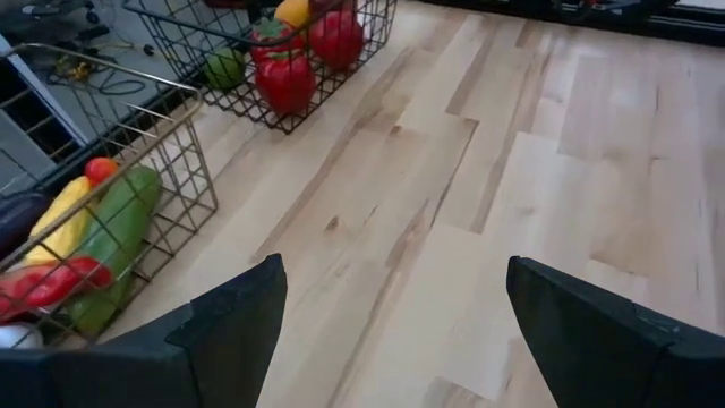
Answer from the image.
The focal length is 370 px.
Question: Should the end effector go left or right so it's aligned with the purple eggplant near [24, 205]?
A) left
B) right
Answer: A) left

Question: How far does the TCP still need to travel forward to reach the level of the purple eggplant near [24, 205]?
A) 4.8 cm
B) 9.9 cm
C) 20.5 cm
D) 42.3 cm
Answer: C) 20.5 cm

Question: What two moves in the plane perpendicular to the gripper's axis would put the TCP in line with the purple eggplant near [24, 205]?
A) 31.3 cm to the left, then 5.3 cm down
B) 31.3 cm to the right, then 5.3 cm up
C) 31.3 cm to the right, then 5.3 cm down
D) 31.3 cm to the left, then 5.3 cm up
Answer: A) 31.3 cm to the left, then 5.3 cm down

